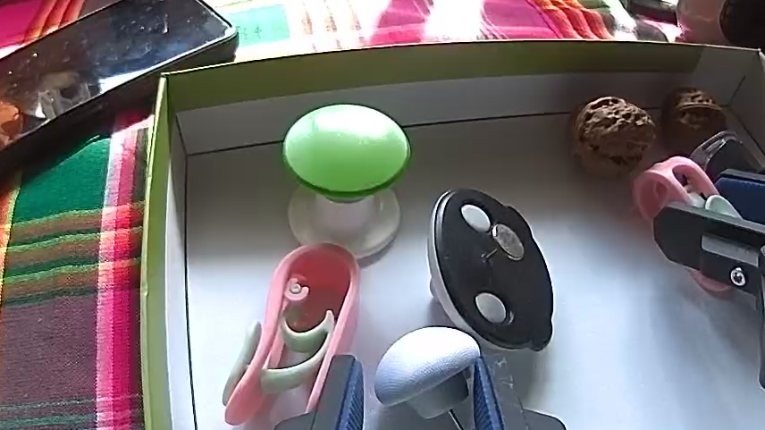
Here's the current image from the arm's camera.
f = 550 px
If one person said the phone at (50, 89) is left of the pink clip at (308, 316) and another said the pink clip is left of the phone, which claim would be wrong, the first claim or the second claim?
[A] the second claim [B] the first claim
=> [A] the second claim
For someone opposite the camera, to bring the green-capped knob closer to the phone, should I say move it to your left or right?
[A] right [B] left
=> [A] right
